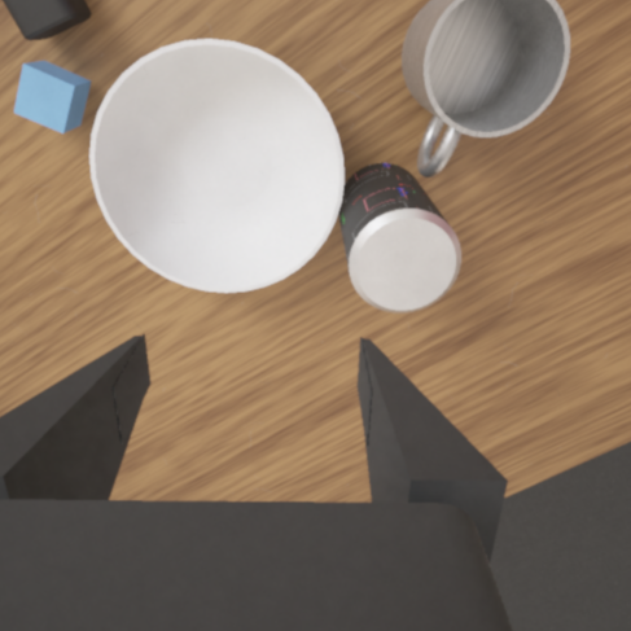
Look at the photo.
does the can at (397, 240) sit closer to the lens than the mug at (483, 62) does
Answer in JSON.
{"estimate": true}
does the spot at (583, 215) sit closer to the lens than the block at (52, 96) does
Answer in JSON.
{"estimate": false}
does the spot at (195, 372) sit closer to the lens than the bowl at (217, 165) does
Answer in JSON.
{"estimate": false}
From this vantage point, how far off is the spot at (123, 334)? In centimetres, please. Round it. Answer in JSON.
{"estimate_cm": 48}
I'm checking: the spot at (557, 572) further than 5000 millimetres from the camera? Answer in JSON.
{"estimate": false}
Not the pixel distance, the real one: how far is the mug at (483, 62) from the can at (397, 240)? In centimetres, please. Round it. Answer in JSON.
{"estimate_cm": 16}
